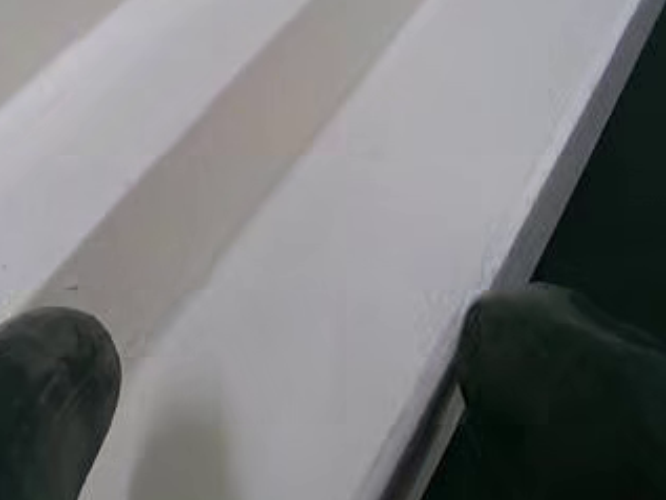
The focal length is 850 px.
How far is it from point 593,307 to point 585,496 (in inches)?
0.96

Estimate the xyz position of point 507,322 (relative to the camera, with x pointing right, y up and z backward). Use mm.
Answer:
(18, -7, -91)

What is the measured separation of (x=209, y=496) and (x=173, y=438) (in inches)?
0.41

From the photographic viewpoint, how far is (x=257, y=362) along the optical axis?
5.06 inches

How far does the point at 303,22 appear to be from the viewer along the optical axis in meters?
0.165

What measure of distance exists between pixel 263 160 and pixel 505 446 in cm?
8.1

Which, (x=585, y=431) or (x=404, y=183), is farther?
(x=404, y=183)

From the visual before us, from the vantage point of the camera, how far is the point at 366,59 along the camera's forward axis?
0.571 ft

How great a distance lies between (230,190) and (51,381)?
0.076 meters

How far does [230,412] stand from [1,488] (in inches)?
2.47

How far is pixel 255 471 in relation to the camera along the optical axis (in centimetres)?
11.6

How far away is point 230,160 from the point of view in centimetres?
15.0

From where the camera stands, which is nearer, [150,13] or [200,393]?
[200,393]

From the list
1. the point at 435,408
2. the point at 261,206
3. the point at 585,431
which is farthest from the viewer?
the point at 261,206

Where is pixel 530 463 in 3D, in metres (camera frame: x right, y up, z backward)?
(0.018, -0.020, -0.082)

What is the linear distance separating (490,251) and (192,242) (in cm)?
4.8

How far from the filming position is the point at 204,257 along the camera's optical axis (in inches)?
5.50

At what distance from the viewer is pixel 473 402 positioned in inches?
3.73

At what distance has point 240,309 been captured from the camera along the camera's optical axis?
13.5 cm

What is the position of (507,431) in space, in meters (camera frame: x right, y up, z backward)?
(0.017, -0.018, -0.086)

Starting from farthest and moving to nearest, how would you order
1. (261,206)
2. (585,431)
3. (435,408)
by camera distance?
1. (261,206)
2. (435,408)
3. (585,431)

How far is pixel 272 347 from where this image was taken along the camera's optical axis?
0.130m
